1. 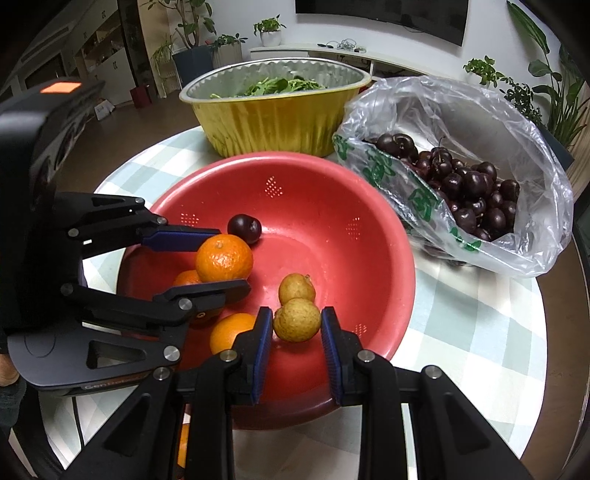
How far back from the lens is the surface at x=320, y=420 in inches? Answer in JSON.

{"result_in": 5.0}

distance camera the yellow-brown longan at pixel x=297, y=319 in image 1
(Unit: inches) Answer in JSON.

{"result_in": 4.4}

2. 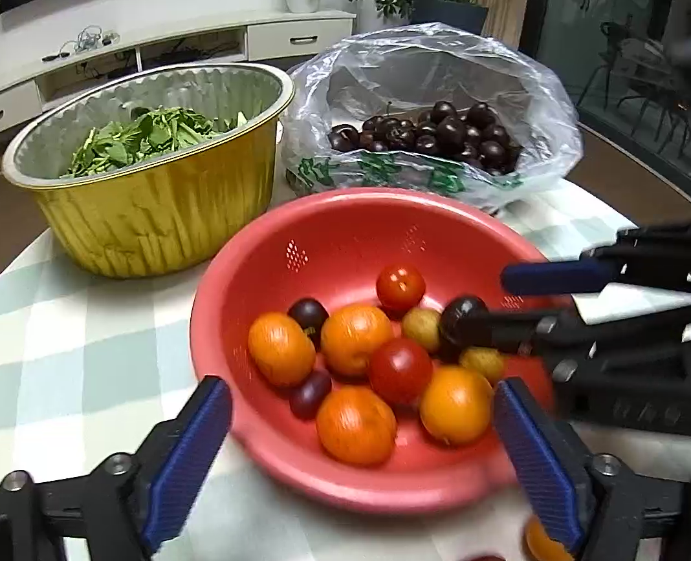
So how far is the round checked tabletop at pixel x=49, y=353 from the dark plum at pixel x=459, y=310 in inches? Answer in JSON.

{"result_in": 10.4}

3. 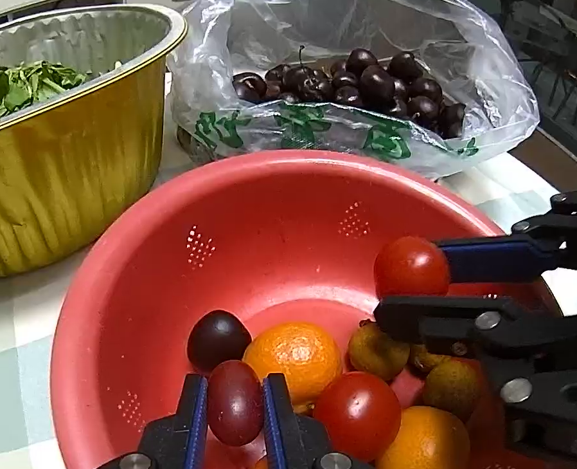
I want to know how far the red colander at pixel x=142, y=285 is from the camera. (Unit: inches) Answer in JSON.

{"result_in": 5.6}

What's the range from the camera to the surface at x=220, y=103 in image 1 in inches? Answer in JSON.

{"result_in": 6.4}

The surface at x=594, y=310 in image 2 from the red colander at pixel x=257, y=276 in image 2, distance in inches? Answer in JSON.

{"result_in": 9.8}

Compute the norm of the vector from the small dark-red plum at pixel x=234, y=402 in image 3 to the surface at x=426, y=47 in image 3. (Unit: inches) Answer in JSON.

{"result_in": 12.7}

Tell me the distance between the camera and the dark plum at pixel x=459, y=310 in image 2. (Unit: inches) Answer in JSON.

{"result_in": 8.0}

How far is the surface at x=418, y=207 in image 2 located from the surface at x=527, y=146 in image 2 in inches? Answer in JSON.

{"result_in": 5.6}

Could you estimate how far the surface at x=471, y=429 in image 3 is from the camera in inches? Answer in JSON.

{"result_in": 5.7}

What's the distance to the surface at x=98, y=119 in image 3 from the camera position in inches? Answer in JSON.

{"result_in": 6.2}

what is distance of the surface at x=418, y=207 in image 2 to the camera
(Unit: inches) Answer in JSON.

{"result_in": 10.0}

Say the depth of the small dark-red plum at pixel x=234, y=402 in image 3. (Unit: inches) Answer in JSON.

{"result_in": 4.3}

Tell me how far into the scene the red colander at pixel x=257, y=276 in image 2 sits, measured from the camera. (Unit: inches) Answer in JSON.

{"result_in": 8.7}

